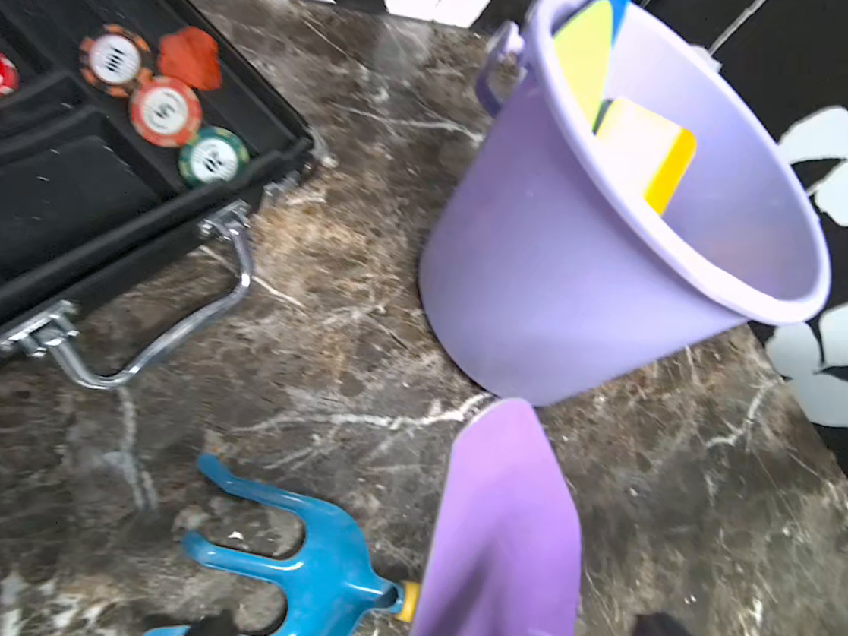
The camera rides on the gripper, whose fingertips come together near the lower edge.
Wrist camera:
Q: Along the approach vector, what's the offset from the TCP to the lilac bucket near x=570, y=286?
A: Approx. 17.9 cm.
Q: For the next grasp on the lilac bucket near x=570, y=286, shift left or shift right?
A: Right.
